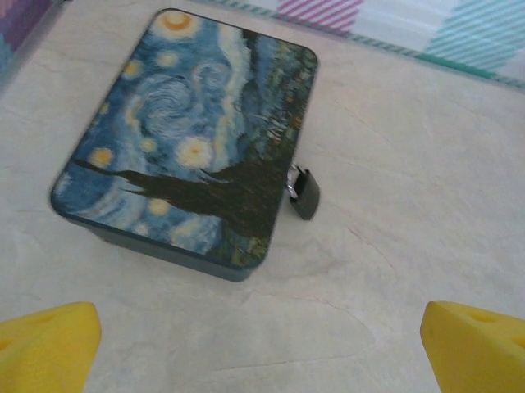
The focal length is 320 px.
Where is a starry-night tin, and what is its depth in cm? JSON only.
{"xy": [189, 131], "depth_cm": 20.3}
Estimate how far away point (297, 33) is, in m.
0.348
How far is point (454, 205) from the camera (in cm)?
28.8
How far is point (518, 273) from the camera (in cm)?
27.0
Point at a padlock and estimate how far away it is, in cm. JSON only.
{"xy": [303, 193], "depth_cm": 24.5}
